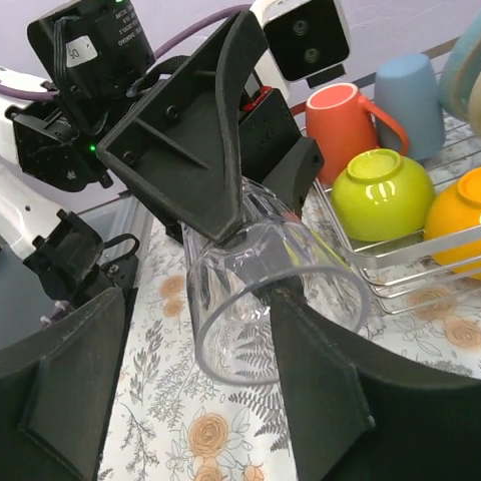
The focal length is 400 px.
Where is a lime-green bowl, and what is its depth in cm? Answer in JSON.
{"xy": [383, 195], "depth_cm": 38.5}
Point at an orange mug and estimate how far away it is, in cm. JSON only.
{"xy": [341, 125], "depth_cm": 44.0}
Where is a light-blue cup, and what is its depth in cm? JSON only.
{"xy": [407, 94], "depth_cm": 42.4}
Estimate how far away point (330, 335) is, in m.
0.095
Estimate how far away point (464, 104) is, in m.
0.395
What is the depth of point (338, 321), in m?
0.145
